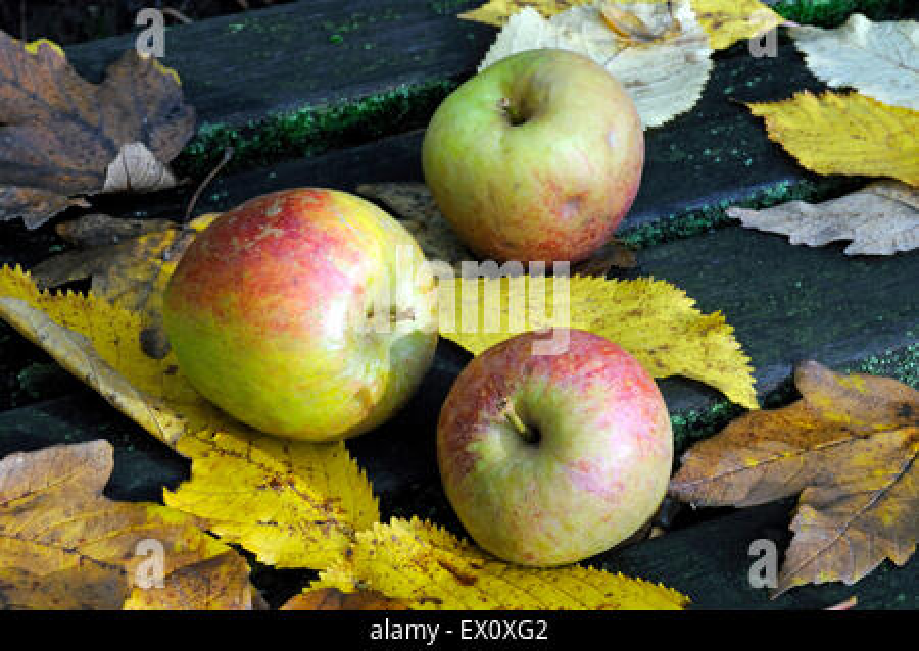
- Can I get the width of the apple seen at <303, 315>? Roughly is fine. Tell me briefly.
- Around 0.08 m across.
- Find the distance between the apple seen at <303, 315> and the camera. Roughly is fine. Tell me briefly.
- It's about 0.43 m away.
